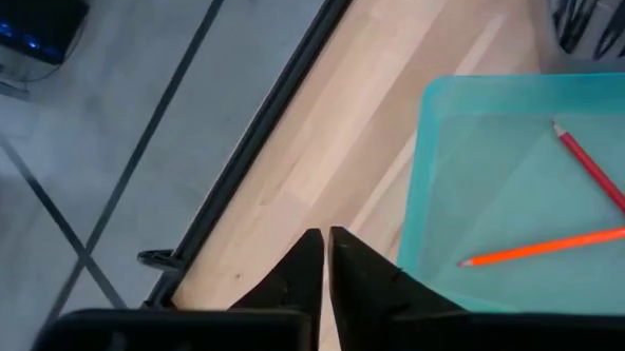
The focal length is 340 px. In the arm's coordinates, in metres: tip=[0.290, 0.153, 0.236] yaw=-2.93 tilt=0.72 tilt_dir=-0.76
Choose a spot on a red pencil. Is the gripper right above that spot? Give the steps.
Red pencil: pixel (598, 174)
Going straight down, the gripper lands at: (417, 259)
Offset right in the image ≈ 0.145 m
Offset up in the image ≈ 0.066 m
Image right, in the arm's axes = (cos(yaw), sin(yaw)) = (cos(-2.93), sin(-2.93)) = (-0.978, -0.210)
Image up, in the arm's axes = (-sin(yaw), cos(yaw)) = (0.210, -0.978)
Move = offset right × image right + offset up × image up = 0.145 × (-0.978, -0.210) + 0.066 × (0.210, -0.978) = (-0.128, -0.095) m
Target = tip + move = (0.290, 0.153) + (-0.128, -0.095) = (0.162, 0.058) m
Length of the move = √((-0.128)² + (-0.095)²) = 0.159 m
Lined up (within 0.02 m)? 0.159 ≥ 0.02, so no
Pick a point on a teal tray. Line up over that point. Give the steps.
Teal tray: pixel (504, 193)
Going straight down, the gripper lands at: (417, 259)
Offset right in the image ≈ 0.079 m
Offset up in the image ≈ 0.057 m
Image right, in the arm's axes = (cos(yaw), sin(yaw)) = (cos(-2.93), sin(-2.93)) = (-0.978, -0.210)
Image up, in the arm's axes = (-sin(yaw), cos(yaw)) = (0.210, -0.978)
Move = offset right × image right + offset up × image up = 0.079 × (-0.978, -0.210) + 0.057 × (0.210, -0.978) = (-0.065, -0.072) m
Target = tip + move = (0.290, 0.153) + (-0.065, -0.072) = (0.225, 0.081) m
Length of the move = √((-0.065)² + (-0.072)²) = 0.097 m
Lined up already (within 0.02 m)? 0.097 ≥ 0.02, so no
